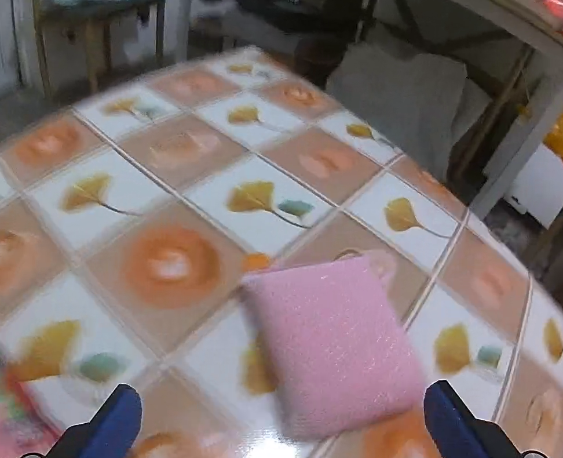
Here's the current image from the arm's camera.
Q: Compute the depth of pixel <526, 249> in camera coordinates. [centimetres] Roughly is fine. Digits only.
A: 112
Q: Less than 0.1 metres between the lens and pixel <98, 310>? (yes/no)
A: no
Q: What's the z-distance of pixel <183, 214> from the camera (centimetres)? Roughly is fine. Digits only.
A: 26
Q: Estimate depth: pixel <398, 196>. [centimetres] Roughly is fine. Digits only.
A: 34
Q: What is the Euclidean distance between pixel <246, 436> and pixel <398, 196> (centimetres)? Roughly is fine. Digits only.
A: 26
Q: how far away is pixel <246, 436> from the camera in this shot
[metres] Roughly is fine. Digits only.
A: 0.16
